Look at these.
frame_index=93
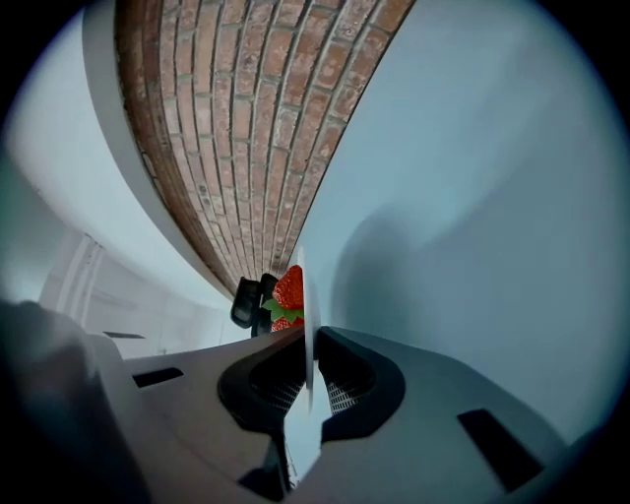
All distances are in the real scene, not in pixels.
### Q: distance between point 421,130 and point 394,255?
12.9 centimetres

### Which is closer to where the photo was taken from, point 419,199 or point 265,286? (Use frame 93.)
Point 419,199

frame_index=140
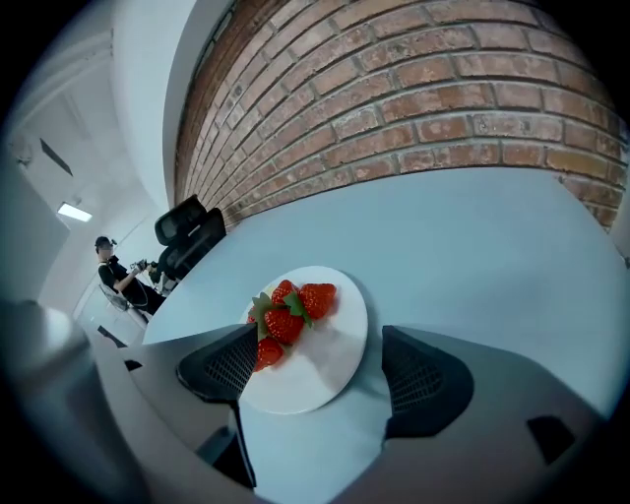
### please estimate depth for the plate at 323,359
10.5 centimetres

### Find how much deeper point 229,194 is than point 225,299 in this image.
50.8 centimetres

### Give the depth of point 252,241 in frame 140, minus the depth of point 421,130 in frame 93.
34.7 centimetres

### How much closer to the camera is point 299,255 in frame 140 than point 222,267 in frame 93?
94.3 centimetres

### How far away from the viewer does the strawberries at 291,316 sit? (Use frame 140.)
10.5 centimetres

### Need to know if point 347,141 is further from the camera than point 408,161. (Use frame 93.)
Yep

